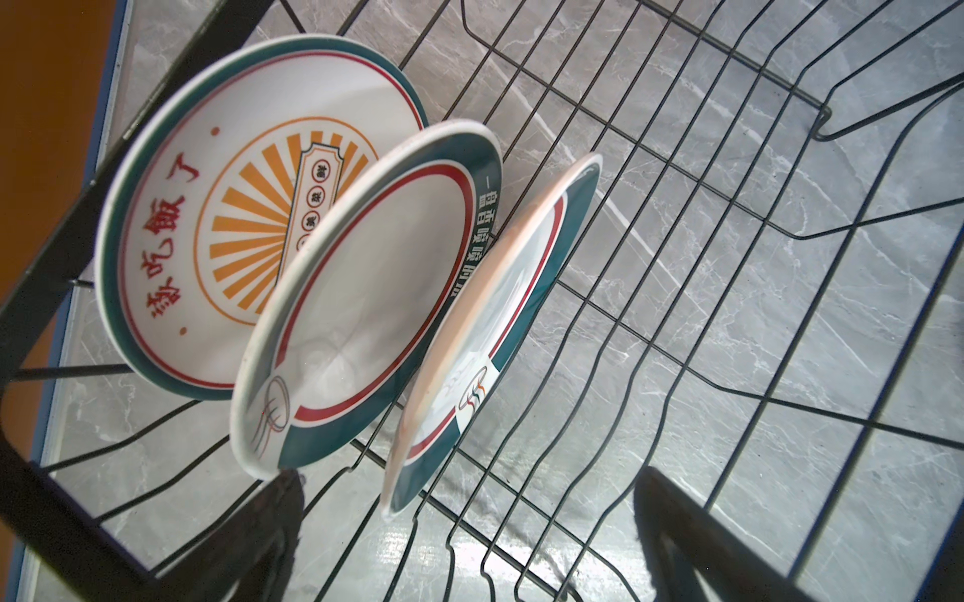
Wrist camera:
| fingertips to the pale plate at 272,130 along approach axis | 4 in |
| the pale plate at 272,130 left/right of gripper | left |
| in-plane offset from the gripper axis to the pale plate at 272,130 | left by 3 in and up by 3 in |
